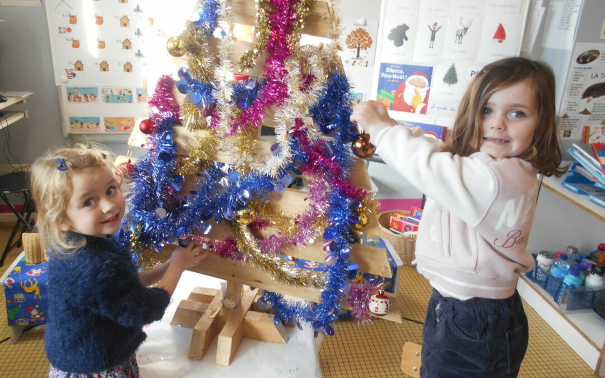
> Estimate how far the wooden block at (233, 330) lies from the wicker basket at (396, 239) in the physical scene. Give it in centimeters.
97.4
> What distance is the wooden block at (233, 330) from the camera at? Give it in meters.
1.283
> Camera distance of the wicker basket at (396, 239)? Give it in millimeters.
2095
